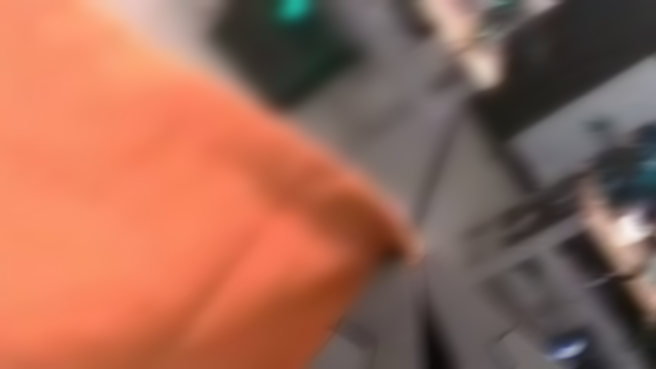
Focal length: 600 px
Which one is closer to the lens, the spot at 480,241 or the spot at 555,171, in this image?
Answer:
spot at 480,241
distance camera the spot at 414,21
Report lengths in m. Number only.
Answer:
2.97
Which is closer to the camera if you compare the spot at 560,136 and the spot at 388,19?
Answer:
spot at 388,19
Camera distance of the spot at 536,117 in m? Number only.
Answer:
4.67
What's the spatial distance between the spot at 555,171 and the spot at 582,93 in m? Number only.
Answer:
0.64
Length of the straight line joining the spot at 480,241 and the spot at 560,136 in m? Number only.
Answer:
1.25
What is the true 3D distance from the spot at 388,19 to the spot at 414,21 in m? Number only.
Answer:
0.13
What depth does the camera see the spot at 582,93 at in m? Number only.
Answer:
4.53
